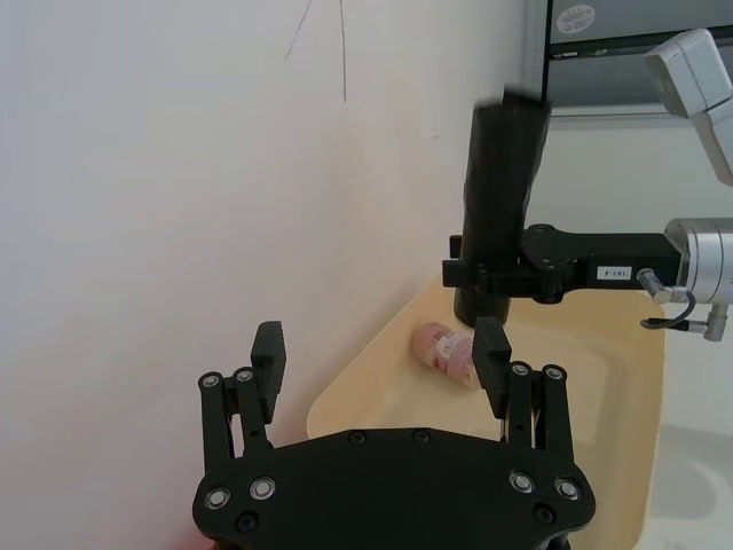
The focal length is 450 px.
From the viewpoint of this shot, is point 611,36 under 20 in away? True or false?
false
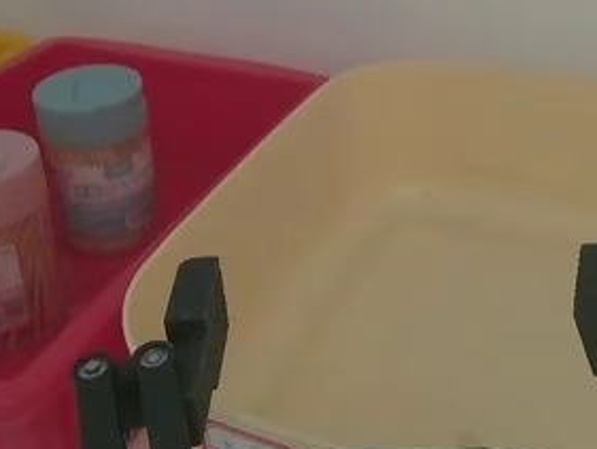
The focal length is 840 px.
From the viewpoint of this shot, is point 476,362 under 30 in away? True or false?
true
